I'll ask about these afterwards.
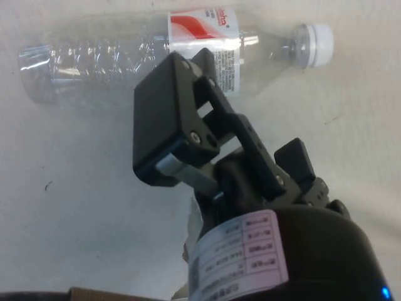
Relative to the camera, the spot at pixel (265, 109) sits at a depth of 36.4 cm.
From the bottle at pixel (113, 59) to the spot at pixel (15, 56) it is 10.7 cm.
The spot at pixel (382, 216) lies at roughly 46.9 cm from the camera.
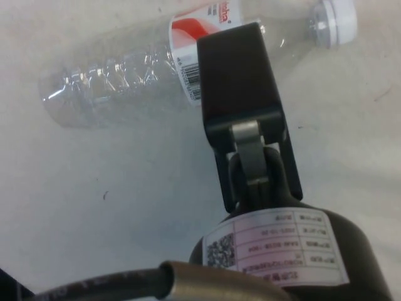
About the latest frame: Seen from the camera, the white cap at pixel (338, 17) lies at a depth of 24.8 cm.
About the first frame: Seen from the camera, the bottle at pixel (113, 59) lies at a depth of 26.6 cm.
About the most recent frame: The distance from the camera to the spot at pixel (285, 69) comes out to 32.2 cm.
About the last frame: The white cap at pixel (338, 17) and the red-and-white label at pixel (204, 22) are 8.7 cm apart.
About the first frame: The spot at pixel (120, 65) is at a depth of 27.0 cm.
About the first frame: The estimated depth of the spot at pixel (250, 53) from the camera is 27.0 cm.
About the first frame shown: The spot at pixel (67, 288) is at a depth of 51.9 cm.
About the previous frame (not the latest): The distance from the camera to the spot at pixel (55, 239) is 45.7 cm.
